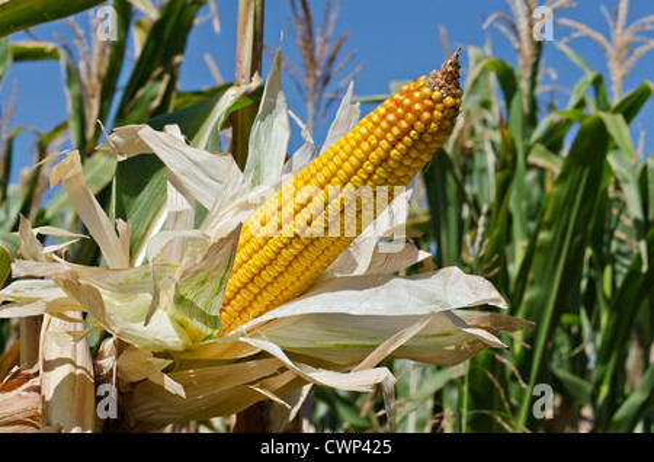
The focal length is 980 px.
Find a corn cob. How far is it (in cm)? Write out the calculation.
Pixel: (334, 191)
Edge pixels: (221, 333), (457, 51)
Span in the image = sqrt((457 - 221)^2 + (333 - 51)^2) = 368 px
True span: about 18.0 cm
Distance from the camera = focal length * true span / span in the image = 980 * 18.0 / 368 = 47.9 cm
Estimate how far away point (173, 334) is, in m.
0.470
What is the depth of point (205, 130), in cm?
60.6
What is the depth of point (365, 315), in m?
0.495
